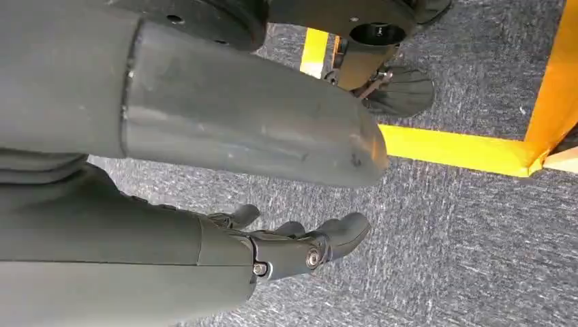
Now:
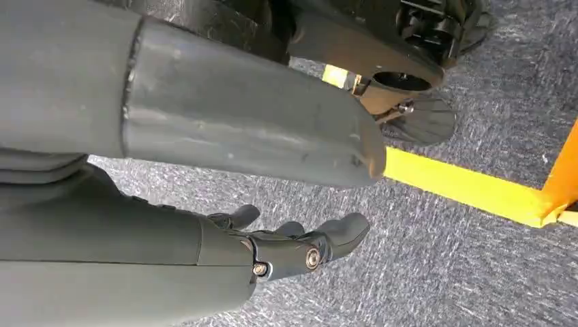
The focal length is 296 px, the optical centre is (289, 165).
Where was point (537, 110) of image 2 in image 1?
[508, 66]
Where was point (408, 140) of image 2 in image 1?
[392, 114]
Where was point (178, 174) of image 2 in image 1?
[169, 184]
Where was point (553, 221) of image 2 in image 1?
[538, 169]
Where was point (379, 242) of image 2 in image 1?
[377, 217]
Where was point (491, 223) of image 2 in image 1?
[481, 180]
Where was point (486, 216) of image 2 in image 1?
[476, 174]
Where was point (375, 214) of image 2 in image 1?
[370, 191]
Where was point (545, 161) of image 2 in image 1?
[523, 112]
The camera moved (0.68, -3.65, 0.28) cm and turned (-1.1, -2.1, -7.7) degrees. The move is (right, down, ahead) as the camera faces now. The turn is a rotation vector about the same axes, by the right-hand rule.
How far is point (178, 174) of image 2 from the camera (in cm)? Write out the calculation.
Match in image 1: (169, 184)
Lens distortion: small
Corrected for the turn = (169, 184) rotated by (1.1, 2.1, 7.7) degrees = (180, 163)
Parallax in y = 163 - 174 = -11 px
Pixels from centre = 163 - 165 = -2 px
Depth = (focal length * move down - pixels from centre * move ahead) / parallax = (296 * (-3.65) - (-2) * 0.28) / (-11) = (-1080.4 - (-0.56)) / (-11) = -1079.84 / (-11) = 98.2 cm
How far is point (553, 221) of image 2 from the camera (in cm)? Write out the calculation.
Match in image 1: (538, 169)
Lens distortion: small
Corrected for the turn = (538, 169) rotated by (1.1, 2.1, 7.7) degrees = (554, 198)
Parallax in y = 198 - 221 = -23 px
Pixels from centre = 198 - 165 = 33 px
Depth = (focal length * move down - pixels from centre * move ahead) / parallax = (296 * (-3.65) - 33 * 0.28) / (-23) = (-1080.4 - 9.24) / (-23) = -1089.64 / (-23) = 47.4 cm
